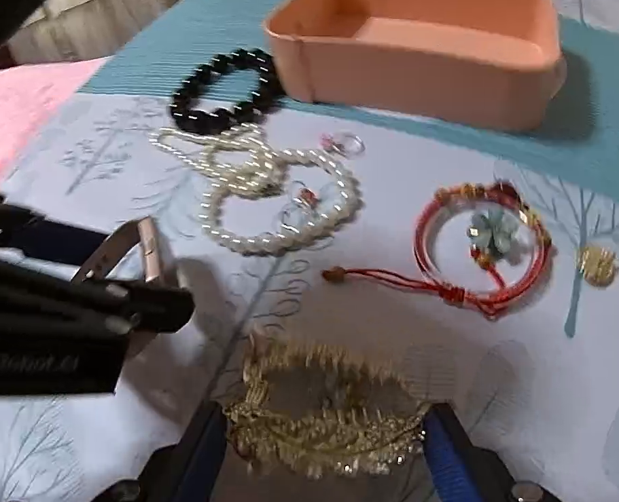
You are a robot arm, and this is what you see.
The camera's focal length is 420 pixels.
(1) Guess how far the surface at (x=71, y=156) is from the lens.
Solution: 29.5 centimetres, roughly.
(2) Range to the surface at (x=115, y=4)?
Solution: About 121.1 centimetres.
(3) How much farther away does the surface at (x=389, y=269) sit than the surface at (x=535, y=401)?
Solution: 4.4 centimetres farther.
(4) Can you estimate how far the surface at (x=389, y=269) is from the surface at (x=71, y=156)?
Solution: Roughly 27.2 centimetres in a straight line.
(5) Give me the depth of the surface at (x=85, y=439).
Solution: Maybe 16.2 centimetres.
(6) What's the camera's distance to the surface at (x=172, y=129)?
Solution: That's 27.1 centimetres.
